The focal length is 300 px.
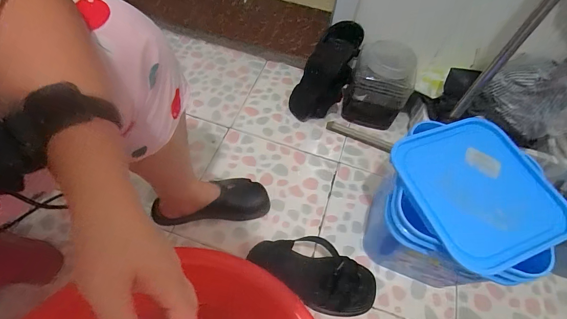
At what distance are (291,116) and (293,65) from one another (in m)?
0.241

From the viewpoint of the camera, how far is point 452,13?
67.5 centimetres

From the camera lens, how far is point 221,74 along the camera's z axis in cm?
94.1

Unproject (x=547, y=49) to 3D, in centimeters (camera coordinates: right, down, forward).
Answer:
(60.9, -25.4, 68.0)

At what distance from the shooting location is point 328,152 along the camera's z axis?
79.2cm

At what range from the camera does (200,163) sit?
0.753m

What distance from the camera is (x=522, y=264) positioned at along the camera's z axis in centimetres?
42.2

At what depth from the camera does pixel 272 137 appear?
2.662 ft

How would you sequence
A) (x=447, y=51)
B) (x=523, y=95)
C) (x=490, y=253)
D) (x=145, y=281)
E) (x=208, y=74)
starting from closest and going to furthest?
(x=145, y=281)
(x=490, y=253)
(x=523, y=95)
(x=447, y=51)
(x=208, y=74)

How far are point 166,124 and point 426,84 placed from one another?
0.682 meters

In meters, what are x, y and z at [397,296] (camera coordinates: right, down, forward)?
(0.233, 0.280, 0.617)

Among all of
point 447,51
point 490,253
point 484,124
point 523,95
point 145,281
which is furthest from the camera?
point 447,51

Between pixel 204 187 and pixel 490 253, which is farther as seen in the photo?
pixel 204 187

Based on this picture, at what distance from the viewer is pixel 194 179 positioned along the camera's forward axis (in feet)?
1.910

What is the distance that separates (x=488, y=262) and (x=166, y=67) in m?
0.504

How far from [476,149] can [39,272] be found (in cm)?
80.2

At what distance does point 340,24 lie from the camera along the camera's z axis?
82.0 cm

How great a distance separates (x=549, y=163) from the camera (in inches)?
27.69

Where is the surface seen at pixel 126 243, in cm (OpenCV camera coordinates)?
(-10.5, 5.6, 20.0)

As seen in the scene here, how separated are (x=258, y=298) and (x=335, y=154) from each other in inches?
17.24

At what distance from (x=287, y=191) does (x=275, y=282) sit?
0.304 meters

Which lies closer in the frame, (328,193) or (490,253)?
(490,253)

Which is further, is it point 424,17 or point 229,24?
point 229,24
